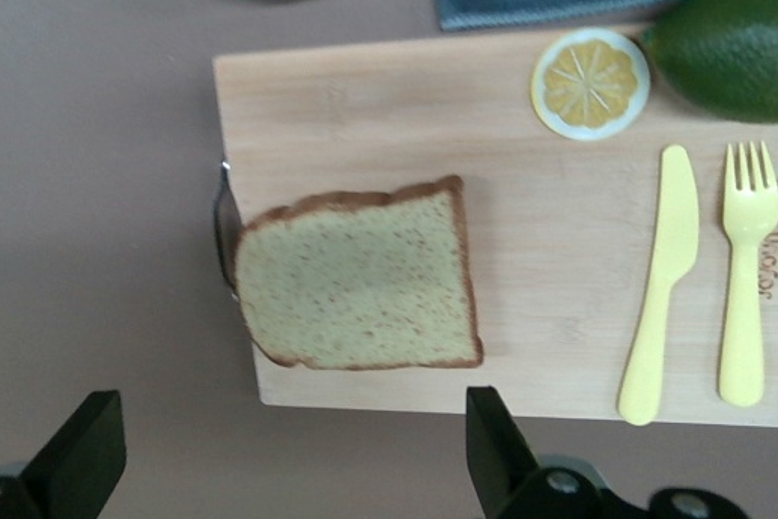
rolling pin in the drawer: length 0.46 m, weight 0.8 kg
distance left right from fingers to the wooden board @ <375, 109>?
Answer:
About 1.4 inches right, I think.
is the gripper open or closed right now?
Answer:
it's open, with a wide gap between the two black fingers.
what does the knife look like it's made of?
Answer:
pale yellow plastic
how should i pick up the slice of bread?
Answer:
grip it gently by the crust edges so it doesn't get squashed or torn.
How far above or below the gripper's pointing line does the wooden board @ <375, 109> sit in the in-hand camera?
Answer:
Moving 3.2 inches up aligns it.
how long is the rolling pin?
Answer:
0.46 m
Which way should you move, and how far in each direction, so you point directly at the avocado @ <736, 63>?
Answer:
The offset is 7.0 inches right and 3.9 inches up.
